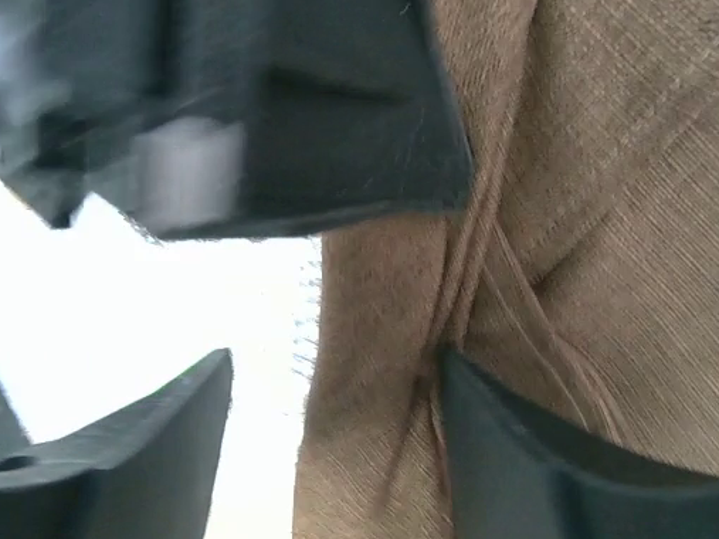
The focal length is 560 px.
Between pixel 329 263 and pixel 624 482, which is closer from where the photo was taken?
pixel 624 482

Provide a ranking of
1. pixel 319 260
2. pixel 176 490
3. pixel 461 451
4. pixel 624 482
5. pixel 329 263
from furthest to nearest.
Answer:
pixel 319 260 → pixel 329 263 → pixel 461 451 → pixel 176 490 → pixel 624 482

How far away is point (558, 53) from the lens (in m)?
0.128

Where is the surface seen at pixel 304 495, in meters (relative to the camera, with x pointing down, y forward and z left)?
(0.071, 0.172, 0.017)

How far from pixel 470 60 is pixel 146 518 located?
114 millimetres

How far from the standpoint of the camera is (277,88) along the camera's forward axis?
6.8 cm

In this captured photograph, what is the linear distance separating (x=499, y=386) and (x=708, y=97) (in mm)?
73

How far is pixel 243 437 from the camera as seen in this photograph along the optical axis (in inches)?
8.03

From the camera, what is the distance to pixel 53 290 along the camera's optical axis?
240 millimetres

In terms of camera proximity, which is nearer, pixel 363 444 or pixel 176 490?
pixel 176 490

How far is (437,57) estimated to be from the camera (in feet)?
0.341

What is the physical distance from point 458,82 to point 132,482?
0.108 metres

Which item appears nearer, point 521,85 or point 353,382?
point 521,85

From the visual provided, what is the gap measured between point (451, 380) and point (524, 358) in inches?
1.16

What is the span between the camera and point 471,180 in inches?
4.96

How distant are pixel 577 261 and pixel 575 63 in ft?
0.148

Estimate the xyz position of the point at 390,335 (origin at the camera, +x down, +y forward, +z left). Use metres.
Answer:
(0.018, 0.148, -0.008)

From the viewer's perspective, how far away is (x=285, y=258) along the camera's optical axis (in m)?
0.176

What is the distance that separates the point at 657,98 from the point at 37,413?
0.960ft

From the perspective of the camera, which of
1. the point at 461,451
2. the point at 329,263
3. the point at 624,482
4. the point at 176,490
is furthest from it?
the point at 329,263

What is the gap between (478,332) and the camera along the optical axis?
15.1cm

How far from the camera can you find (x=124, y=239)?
0.210 metres

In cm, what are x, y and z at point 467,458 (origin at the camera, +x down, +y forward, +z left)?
(3.8, 11.1, -2.2)
